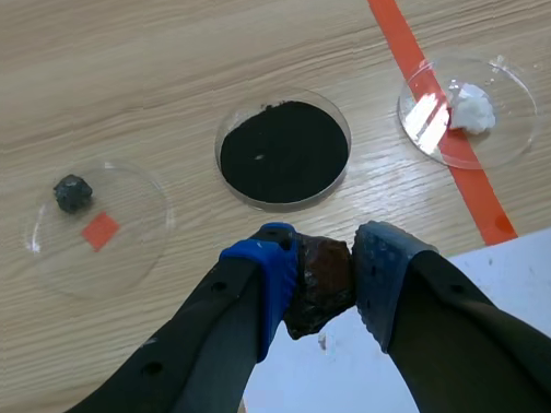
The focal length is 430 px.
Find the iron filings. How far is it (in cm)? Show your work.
Position in the image: (283, 151)
Opposite edges: (234, 187), (336, 122)
Size in the image = √((336 - 234)² + (187 - 122)²) = 121 px
Real size ≈ 8.3 cm
Depth = focal length × real size / size in the image = 430 × 8.3 / 121 = 29.5 cm
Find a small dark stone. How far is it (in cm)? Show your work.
Position in the image: (71, 192)
Opposite edges: (57, 201), (89, 184)
Size in the image = √((89 - 57)² + (201 - 184)²) = 36 px
Real size ≈ 2.2 cm
Depth = focal length × real size / size in the image = 430 × 2.2 / 36 = 26.3 cm
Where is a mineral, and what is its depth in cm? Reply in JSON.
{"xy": [316, 294], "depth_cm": 14.1}
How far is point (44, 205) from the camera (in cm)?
28.9
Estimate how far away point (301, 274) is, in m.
0.143
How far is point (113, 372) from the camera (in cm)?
24.7
